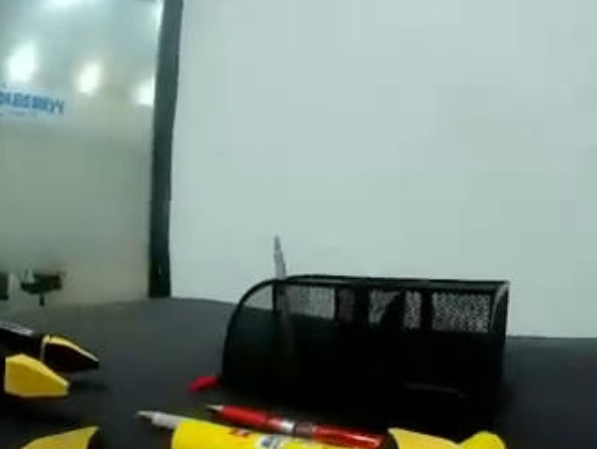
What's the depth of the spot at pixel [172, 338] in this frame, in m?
From where the picture was taken, the spot at pixel [172, 338] is about 0.514 m away.

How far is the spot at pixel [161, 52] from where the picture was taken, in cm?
The depth of the spot at pixel [161, 52] is 110.5 cm.

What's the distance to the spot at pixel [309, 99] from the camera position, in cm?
The spot at pixel [309, 99] has a depth from the camera of 78.7 cm.

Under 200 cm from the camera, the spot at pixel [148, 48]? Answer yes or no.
Yes

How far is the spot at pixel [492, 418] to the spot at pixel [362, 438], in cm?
As the crow flies, the spot at pixel [492, 418] to the spot at pixel [362, 438] is 11.2 cm.

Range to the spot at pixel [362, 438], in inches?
Looking through the camera, the spot at pixel [362, 438] is about 8.2 in away.

